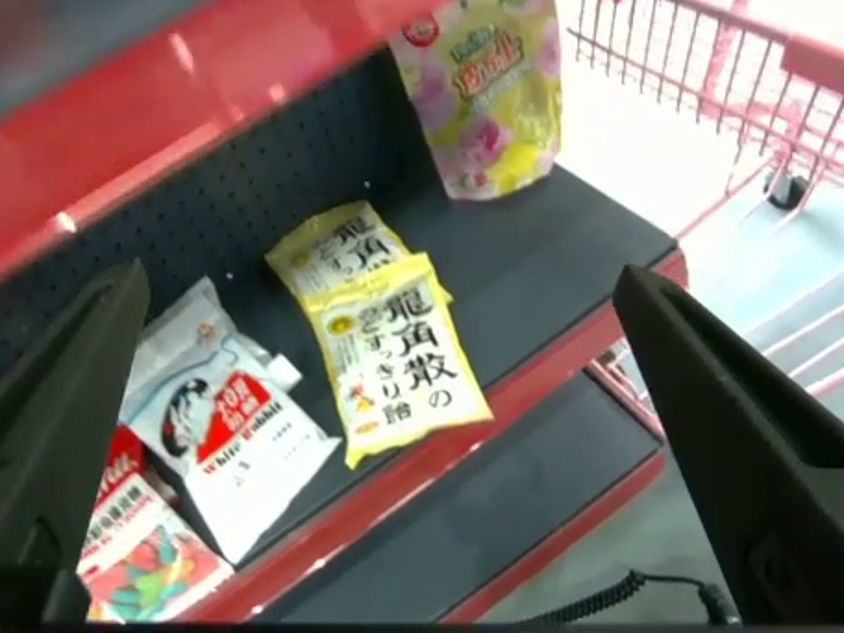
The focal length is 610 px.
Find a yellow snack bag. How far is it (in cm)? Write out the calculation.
Location: (408, 393)
Edges: (331, 379), (455, 335)
Span in the image = sqrt((455 - 331)^2 + (379 - 335)^2) = 132 px
True span ≈ 12.0 cm
Depth = focal length * true span / span in the image = 610 * 12.0 / 132 = 55.5 cm
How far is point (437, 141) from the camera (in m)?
0.63
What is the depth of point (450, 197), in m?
0.68
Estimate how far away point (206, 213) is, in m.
0.62
